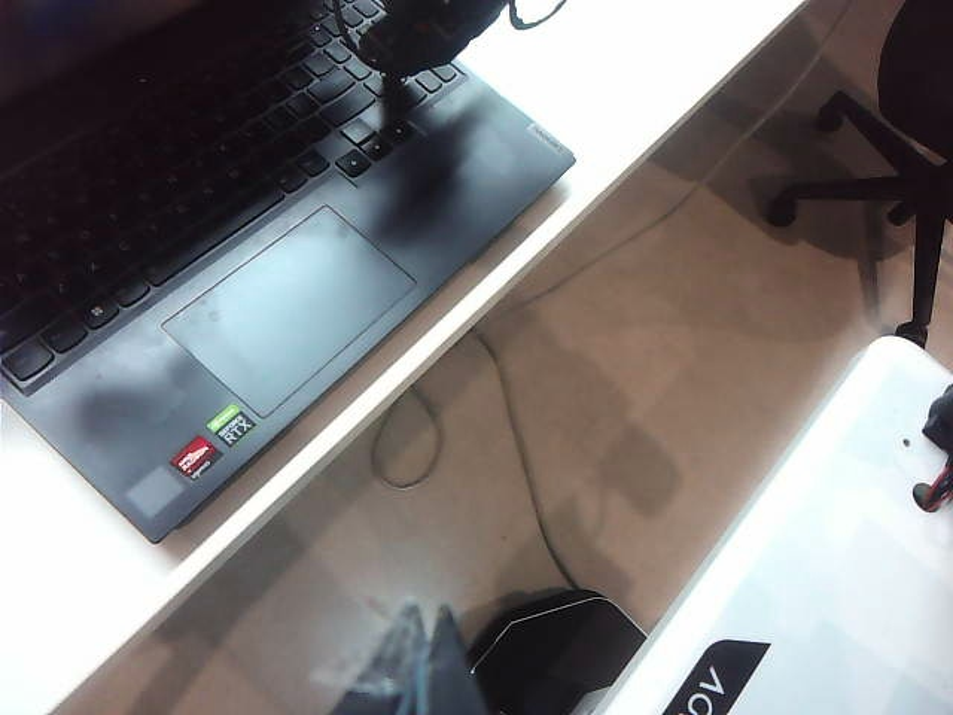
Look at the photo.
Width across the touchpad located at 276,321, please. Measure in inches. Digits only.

3.0

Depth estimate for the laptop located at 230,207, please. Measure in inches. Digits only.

15.7

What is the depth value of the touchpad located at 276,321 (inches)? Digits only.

14.8

